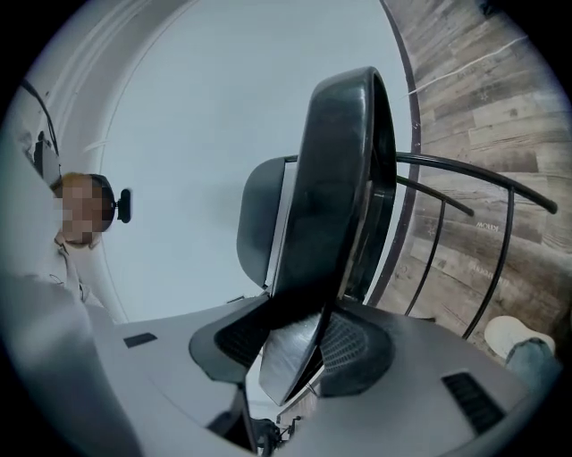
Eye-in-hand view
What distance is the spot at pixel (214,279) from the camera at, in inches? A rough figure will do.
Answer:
24
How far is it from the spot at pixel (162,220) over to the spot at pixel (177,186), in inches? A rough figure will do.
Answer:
8
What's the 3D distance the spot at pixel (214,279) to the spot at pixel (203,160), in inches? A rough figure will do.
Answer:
23
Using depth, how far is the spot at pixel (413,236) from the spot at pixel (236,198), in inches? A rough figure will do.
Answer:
33
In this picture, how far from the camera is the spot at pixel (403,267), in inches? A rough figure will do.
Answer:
22
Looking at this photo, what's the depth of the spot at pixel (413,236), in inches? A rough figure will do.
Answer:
21
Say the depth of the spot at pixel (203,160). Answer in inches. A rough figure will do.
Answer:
19
